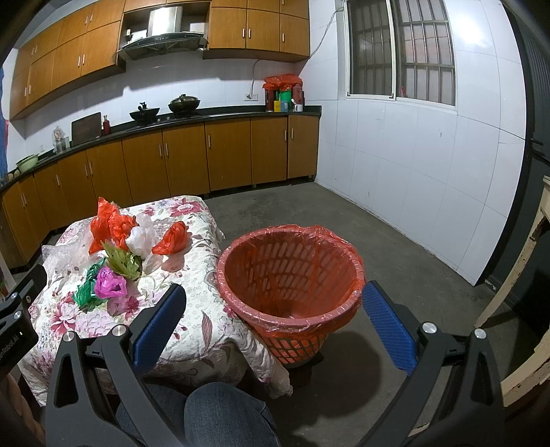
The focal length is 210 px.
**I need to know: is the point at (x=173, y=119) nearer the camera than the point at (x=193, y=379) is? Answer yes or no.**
no

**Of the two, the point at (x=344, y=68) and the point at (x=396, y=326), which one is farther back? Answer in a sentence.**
It would be the point at (x=344, y=68).

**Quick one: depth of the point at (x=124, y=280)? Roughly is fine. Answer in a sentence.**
It's about 11 in away.

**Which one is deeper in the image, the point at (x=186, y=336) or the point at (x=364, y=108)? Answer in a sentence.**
The point at (x=364, y=108) is farther.

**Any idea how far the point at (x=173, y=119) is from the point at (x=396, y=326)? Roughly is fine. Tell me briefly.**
About 79 in.

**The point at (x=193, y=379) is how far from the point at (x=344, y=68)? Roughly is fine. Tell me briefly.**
Estimated: 92 in.

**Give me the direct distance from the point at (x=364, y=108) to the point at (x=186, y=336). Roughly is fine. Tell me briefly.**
About 74 in, straight-line.

